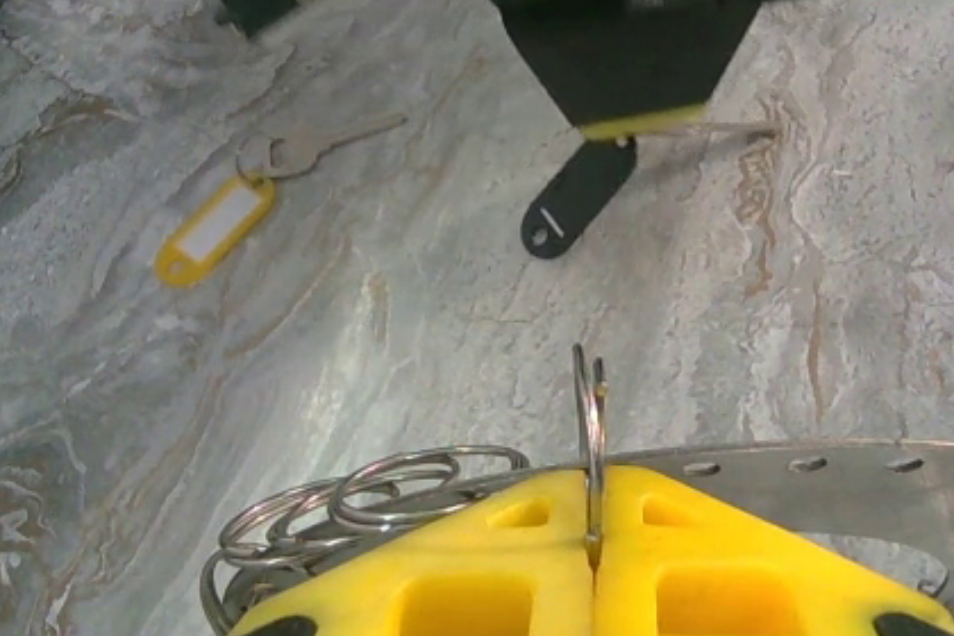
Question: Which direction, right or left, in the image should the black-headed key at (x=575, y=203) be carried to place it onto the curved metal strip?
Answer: right

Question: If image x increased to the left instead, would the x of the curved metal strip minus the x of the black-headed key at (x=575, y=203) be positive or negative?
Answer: negative

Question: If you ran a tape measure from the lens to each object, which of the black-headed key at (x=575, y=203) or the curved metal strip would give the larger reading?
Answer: the black-headed key

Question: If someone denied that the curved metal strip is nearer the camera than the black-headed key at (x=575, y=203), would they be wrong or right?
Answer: wrong

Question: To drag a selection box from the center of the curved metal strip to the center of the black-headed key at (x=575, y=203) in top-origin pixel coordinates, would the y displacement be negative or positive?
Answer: negative

